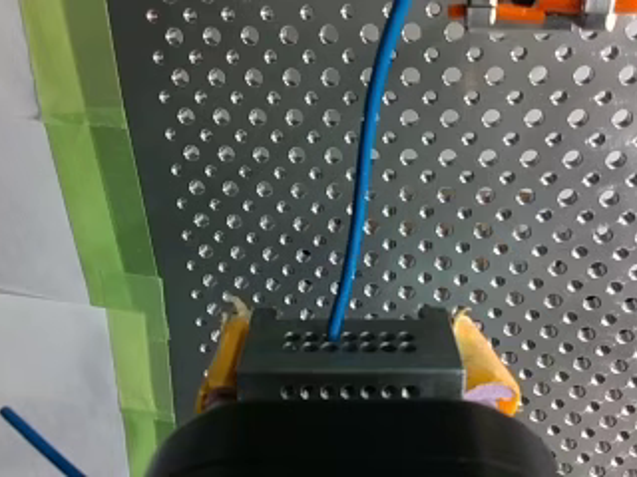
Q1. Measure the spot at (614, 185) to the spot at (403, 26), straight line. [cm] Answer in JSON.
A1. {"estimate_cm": 13.1}

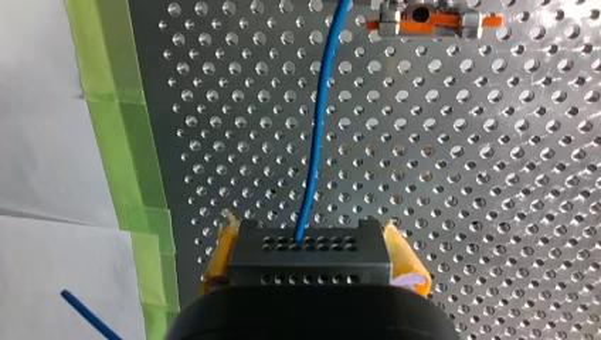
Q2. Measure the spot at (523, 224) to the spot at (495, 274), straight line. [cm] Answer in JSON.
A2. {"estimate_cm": 5.0}

